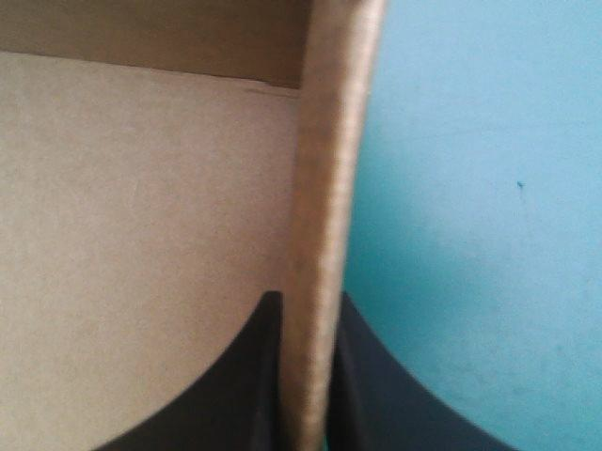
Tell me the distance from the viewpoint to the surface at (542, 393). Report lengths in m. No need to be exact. 0.16
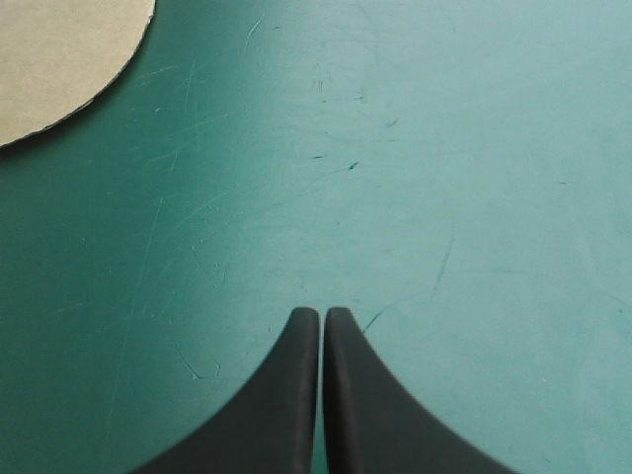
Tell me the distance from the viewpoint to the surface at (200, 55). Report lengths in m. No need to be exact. 0.27
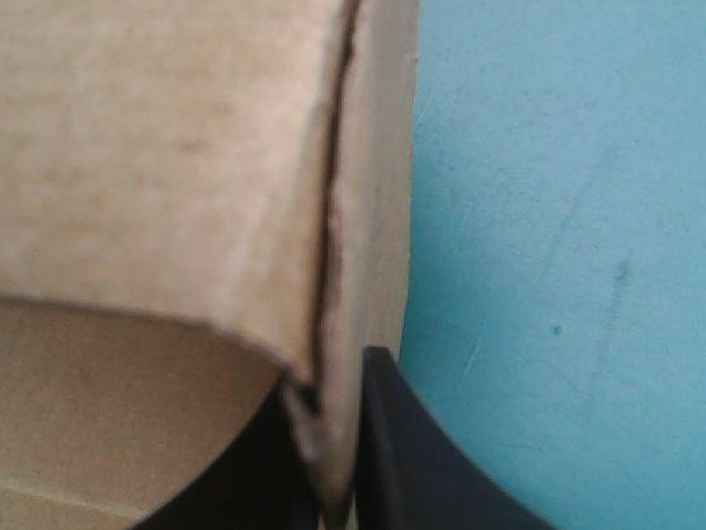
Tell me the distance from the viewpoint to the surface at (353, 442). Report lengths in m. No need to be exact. 0.10
